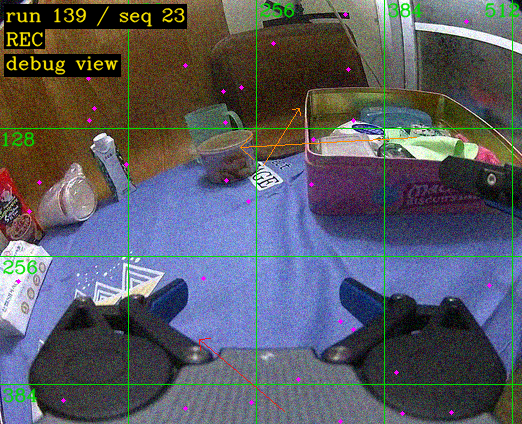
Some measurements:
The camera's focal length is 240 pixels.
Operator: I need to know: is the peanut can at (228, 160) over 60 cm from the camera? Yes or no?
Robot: no
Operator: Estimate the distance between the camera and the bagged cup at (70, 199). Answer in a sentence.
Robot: The bagged cup at (70, 199) sits about 33.1 cm away.
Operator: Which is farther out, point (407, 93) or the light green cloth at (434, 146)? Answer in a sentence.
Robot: I think point (407, 93).
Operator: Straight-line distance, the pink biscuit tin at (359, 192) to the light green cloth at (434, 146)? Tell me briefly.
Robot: Somewhere around 15.0 cm.
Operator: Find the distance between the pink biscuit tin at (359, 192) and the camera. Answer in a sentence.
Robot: The depth is 22.4 cm.
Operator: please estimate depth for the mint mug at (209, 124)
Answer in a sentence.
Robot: That's 38.7 cm.
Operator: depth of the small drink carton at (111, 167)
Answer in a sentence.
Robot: The depth is 36.8 cm.
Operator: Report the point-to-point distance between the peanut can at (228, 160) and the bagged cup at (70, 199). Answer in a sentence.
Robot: It comes to 30.5 cm.
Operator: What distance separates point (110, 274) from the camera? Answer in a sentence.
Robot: That's 24.2 cm.
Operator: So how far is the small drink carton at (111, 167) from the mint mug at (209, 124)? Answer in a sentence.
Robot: My estimate is 19.6 cm.
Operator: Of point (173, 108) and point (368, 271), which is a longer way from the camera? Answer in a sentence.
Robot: Point (173, 108) is farther.
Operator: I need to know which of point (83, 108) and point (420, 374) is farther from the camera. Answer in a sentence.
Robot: The farther one is point (83, 108).
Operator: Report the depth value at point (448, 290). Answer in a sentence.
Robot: It's 15.6 cm away.
